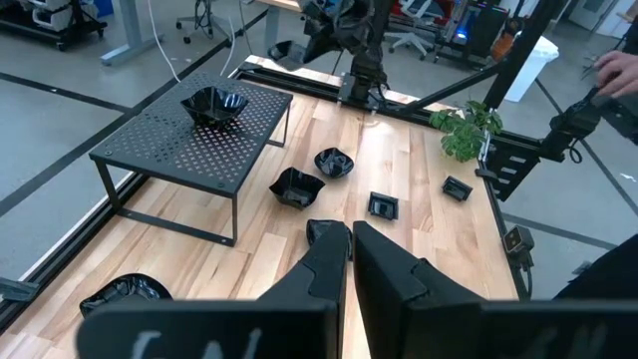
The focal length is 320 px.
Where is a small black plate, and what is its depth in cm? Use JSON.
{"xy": [382, 203], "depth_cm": 67.1}
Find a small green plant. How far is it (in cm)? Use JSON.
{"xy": [464, 140], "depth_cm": 79.9}
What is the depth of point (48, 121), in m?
1.899
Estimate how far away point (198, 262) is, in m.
0.504
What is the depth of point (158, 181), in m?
0.608
